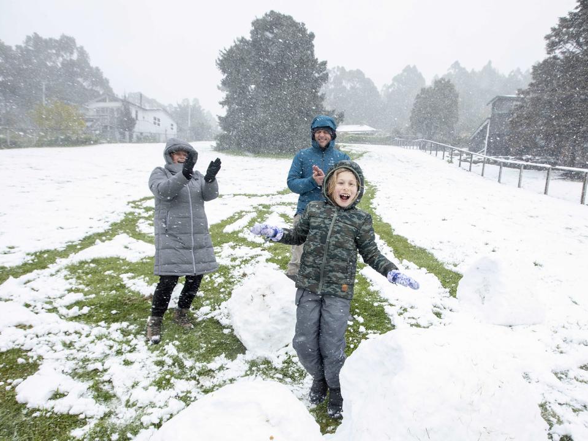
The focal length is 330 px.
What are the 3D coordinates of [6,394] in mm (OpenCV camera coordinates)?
(-2084, 1273, 2691)

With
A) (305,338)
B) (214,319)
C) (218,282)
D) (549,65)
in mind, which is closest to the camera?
(305,338)

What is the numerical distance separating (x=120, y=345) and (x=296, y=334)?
5.94 ft

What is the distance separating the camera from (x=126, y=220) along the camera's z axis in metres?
7.71

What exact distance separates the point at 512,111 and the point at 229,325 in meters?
30.0

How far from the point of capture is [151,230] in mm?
7057

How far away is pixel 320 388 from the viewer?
8.40 feet

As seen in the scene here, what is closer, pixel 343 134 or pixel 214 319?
pixel 214 319

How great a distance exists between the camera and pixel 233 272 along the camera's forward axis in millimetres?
4933

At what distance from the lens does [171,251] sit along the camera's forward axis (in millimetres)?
3317

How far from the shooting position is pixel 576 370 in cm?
272

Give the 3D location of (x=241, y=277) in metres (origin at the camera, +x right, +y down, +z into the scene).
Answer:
(-0.71, 0.80, 4.80)

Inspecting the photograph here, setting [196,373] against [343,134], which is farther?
[343,134]

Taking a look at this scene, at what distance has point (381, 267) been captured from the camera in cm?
249

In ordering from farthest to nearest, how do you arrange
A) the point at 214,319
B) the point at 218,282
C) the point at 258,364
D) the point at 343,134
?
the point at 343,134 → the point at 218,282 → the point at 214,319 → the point at 258,364

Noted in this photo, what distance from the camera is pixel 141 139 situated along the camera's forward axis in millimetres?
44477

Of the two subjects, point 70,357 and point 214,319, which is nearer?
point 70,357

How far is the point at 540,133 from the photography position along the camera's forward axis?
20.8 meters

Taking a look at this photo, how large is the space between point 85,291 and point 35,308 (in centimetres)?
51

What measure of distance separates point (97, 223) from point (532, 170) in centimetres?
2429

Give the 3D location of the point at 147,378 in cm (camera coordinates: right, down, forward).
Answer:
(-116, 128, 283)

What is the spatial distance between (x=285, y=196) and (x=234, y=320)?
742cm

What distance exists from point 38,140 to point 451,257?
28730 mm
